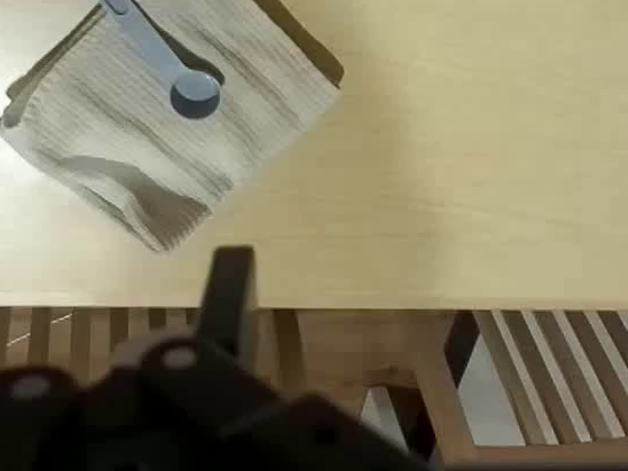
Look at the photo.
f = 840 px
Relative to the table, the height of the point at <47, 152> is 0.9 inches.
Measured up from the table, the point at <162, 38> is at 0.8 inches.
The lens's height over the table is 23.9 inches.
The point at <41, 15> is 0.0 inches above the table.
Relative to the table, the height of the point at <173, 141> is 0.6 inches.
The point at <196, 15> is 0.7 inches above the table.
